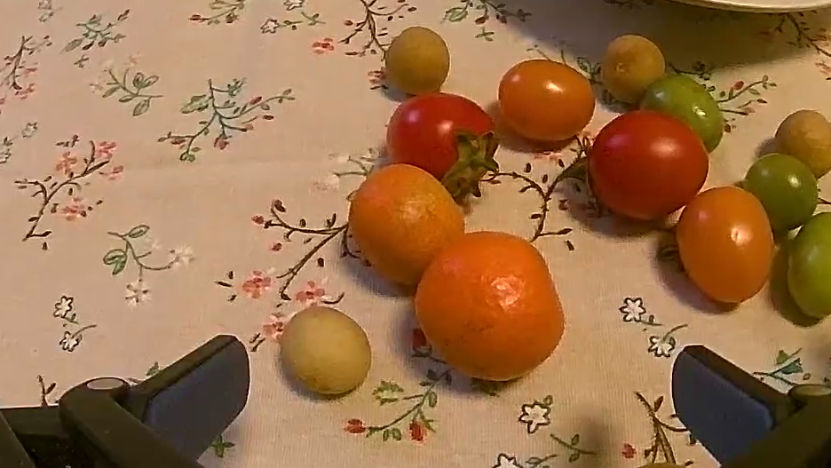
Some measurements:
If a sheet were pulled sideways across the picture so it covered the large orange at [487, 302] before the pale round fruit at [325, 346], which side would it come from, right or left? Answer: right
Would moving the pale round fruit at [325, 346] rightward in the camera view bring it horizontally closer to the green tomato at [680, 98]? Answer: yes
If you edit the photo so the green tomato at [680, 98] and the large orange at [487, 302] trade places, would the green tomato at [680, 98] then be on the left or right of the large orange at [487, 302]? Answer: left
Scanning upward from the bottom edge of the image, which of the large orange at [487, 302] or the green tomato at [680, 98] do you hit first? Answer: the large orange
